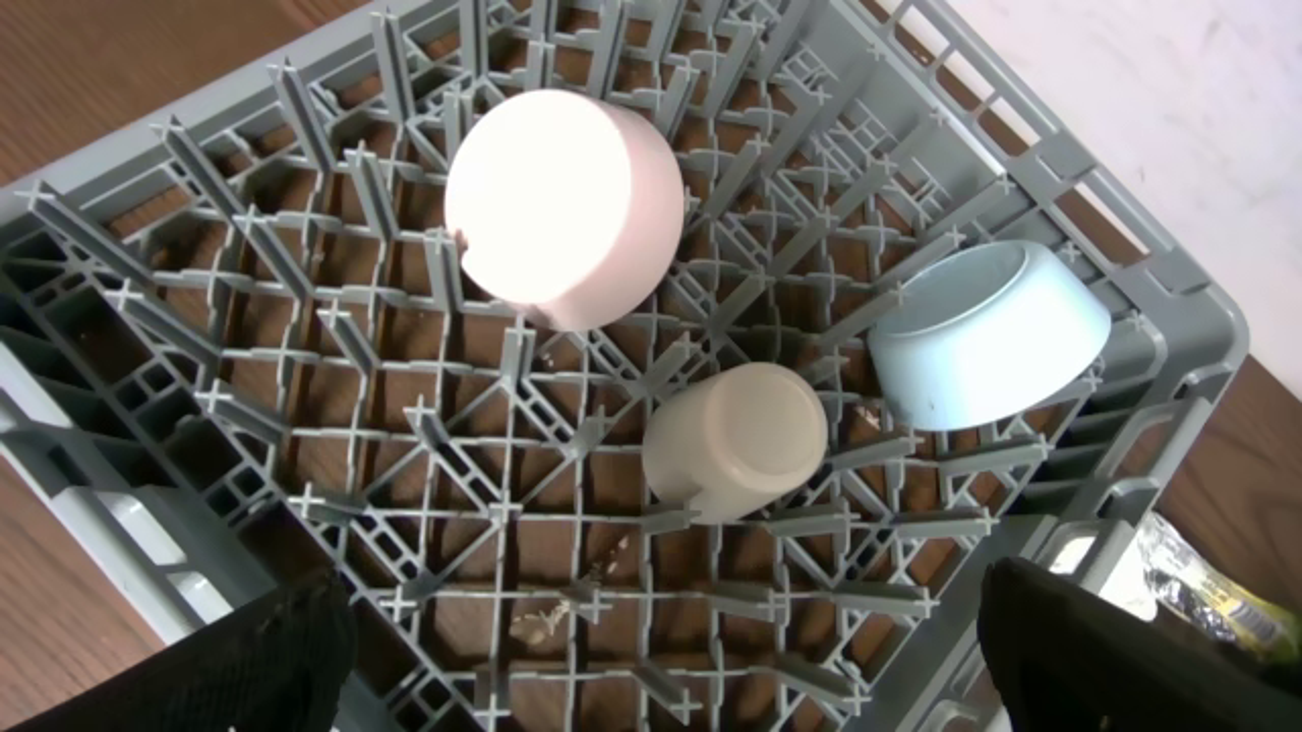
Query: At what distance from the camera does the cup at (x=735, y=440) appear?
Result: 10.8 inches
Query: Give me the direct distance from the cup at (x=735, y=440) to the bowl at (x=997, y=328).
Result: 5.3 inches
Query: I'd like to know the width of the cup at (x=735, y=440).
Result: 2.2 inches
